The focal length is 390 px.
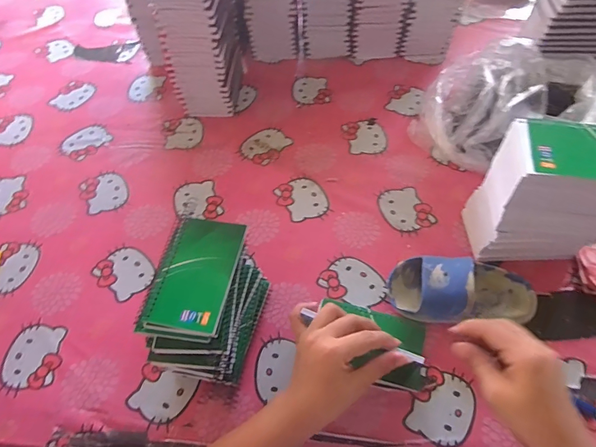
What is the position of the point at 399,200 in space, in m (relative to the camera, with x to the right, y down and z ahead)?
(0.155, -0.036, 0.597)

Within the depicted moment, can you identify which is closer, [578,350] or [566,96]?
[578,350]

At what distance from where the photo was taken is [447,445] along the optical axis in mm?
421

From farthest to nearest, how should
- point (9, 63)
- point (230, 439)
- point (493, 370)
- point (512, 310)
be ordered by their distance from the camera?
point (9, 63)
point (512, 310)
point (230, 439)
point (493, 370)

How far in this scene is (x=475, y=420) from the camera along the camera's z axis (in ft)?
1.422

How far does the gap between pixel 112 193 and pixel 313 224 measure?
32.9 centimetres

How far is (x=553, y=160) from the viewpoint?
41.3 cm

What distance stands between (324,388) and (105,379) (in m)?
0.285

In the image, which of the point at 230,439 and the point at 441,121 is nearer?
the point at 230,439

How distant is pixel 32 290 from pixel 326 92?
57.9 centimetres

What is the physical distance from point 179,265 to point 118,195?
0.859 feet

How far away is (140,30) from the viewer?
2.426ft

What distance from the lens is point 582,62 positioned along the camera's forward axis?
2.062 feet

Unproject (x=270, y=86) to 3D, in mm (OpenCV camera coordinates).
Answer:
(-54, -266, 756)

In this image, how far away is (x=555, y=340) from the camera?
47.7 centimetres

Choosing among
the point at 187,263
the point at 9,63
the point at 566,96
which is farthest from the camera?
the point at 9,63

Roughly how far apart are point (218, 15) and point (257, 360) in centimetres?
49.6

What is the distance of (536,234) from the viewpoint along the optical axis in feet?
1.544

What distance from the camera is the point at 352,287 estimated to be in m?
0.524

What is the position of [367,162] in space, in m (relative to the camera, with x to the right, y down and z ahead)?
(0.114, -0.100, 0.640)

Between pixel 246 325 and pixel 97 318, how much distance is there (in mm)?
206

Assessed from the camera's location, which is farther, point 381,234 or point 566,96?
point 566,96

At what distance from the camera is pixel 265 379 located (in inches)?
18.34
